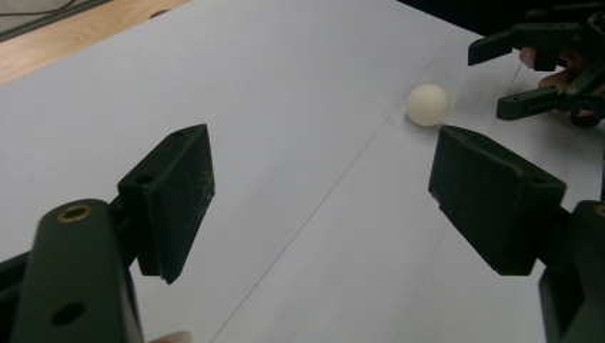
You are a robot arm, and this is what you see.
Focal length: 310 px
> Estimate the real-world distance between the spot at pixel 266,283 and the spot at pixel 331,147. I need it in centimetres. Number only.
13.3
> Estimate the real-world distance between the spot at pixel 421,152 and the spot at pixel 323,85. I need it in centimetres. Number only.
12.4
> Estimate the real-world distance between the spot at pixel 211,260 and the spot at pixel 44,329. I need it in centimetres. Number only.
16.9
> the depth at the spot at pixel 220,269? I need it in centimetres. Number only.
20.6
